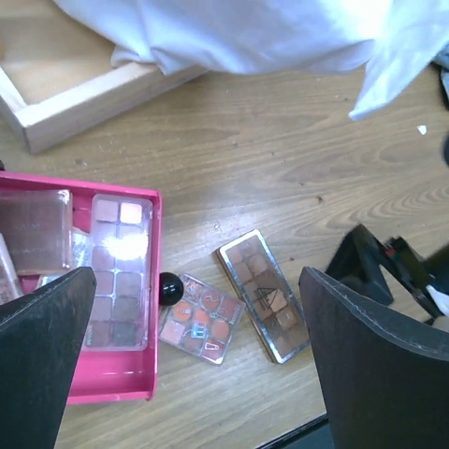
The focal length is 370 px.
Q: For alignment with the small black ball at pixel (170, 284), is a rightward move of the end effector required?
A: no
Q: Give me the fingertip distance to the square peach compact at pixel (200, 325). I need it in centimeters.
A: 20.3 cm
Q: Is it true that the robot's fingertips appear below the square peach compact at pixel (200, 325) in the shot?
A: no
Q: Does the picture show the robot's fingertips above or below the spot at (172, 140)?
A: below
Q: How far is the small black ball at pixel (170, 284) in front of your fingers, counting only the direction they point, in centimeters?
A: 8.5 cm
